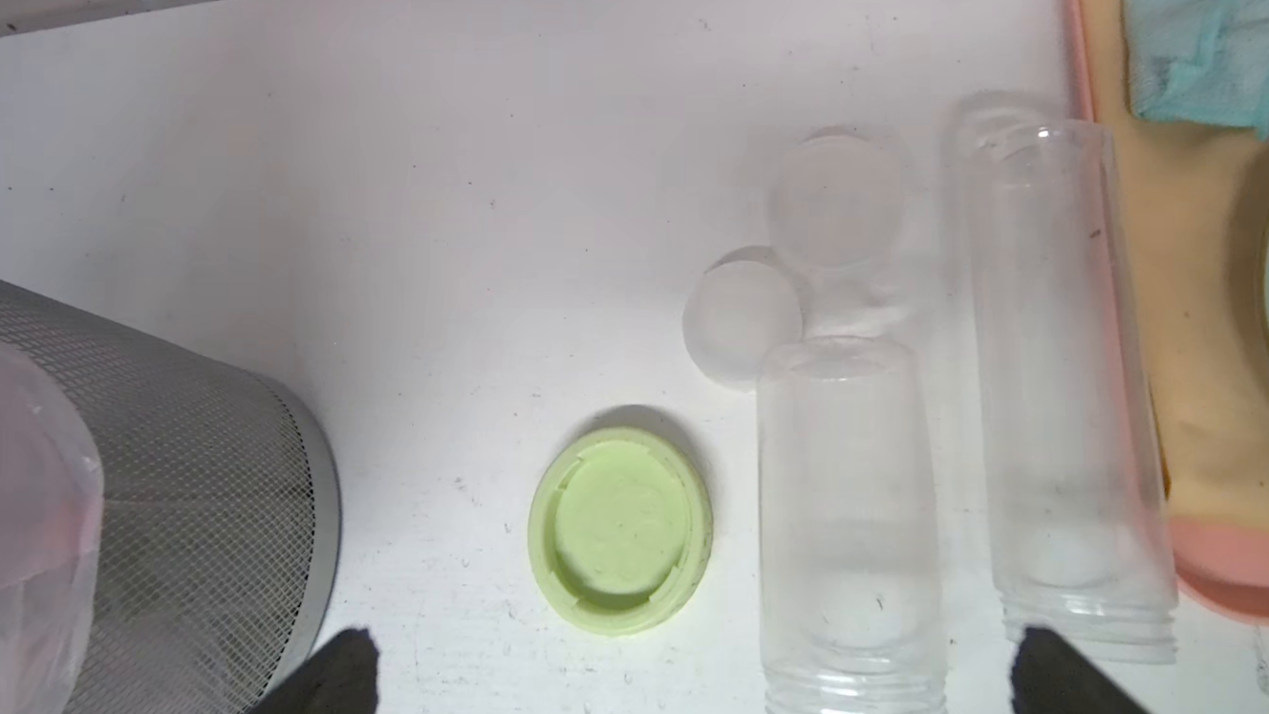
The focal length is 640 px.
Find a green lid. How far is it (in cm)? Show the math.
Pixel: (622, 524)
Edge pixels: (527, 530), (712, 530)
Span in pixels = 712 - 527 = 185 px
True span ≈ 8.1 cm
Distance from the camera = focal length × true span / span in pixels = 640 × 8.1 / 185 = 28.0 cm
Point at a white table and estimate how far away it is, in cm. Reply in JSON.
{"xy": [414, 143], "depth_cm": 38.3}
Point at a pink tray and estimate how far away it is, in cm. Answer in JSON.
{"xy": [1257, 581], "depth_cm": 23.4}
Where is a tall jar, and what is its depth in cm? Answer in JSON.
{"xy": [1068, 373], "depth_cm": 27.0}
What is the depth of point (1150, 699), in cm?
23.3
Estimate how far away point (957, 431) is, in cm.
27.4
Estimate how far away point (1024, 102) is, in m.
0.313
